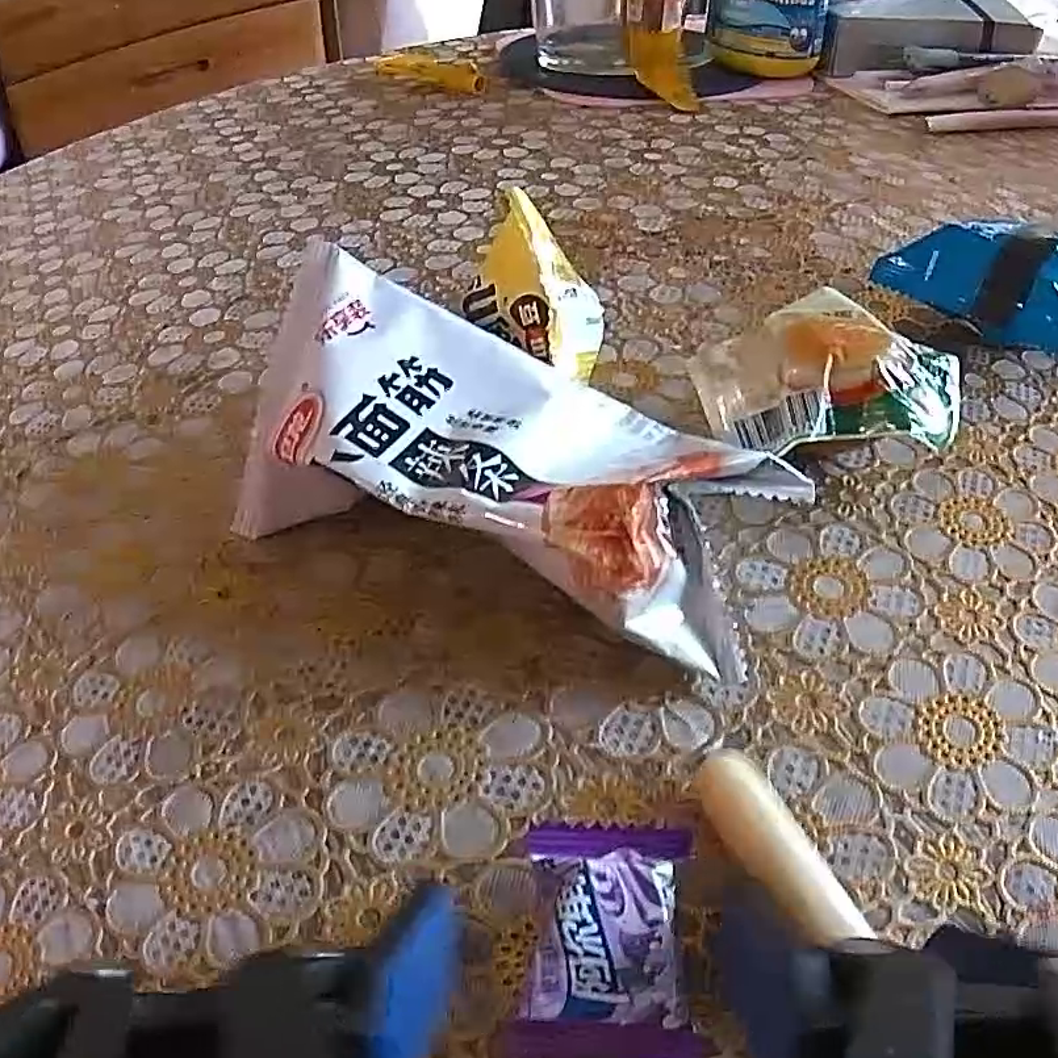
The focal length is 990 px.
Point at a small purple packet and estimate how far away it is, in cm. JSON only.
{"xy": [607, 964], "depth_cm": 15.4}
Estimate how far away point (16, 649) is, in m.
0.208
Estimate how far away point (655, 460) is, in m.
0.207
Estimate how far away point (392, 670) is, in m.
0.205
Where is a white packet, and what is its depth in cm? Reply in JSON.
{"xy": [388, 394], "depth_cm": 20.7}
